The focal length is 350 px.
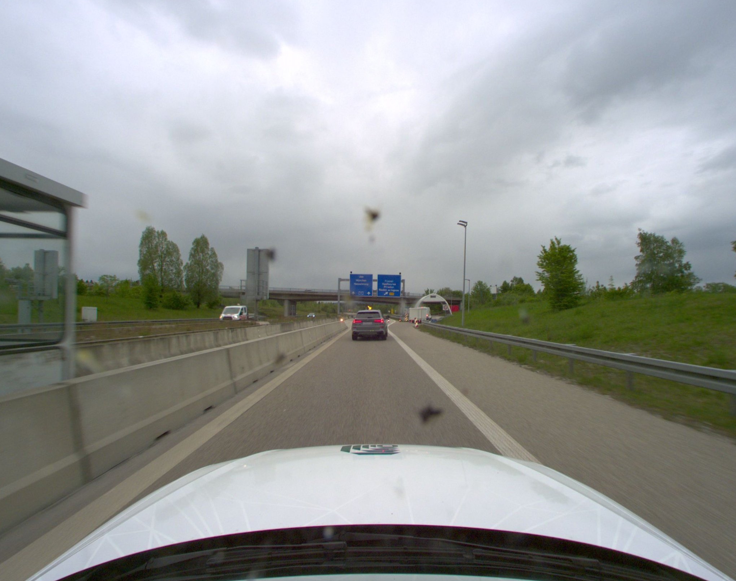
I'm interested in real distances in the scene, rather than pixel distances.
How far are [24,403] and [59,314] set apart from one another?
3883 centimetres

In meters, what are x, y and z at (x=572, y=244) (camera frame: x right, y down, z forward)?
(17.13, -3.79, 30.02)

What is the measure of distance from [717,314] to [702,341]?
365 centimetres

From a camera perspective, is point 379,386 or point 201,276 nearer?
point 379,386

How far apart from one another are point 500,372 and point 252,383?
6.02m

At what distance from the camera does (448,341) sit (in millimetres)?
19537

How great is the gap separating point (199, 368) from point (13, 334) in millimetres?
6068

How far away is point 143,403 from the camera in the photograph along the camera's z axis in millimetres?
4052

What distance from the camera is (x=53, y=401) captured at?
9.58 ft

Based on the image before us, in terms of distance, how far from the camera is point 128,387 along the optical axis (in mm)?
3839

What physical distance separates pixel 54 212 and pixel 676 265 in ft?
203

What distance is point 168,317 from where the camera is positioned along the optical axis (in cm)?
4681

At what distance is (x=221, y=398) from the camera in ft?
19.5

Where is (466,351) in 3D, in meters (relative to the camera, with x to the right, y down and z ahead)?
(3.85, 2.40, 13.71)

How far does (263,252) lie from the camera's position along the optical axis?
2295 cm

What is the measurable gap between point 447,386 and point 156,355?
8.68 m

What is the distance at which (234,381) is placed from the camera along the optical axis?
6.66 m

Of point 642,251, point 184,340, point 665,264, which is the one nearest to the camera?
point 184,340

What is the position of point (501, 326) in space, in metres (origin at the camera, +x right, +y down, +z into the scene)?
(10.26, 2.85, 27.07)

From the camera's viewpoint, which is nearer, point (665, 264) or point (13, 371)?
point (13, 371)

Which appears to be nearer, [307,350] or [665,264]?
[307,350]

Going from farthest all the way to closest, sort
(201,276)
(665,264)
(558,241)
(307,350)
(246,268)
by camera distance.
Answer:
(201,276), (665,264), (558,241), (246,268), (307,350)

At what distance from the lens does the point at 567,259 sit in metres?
28.0
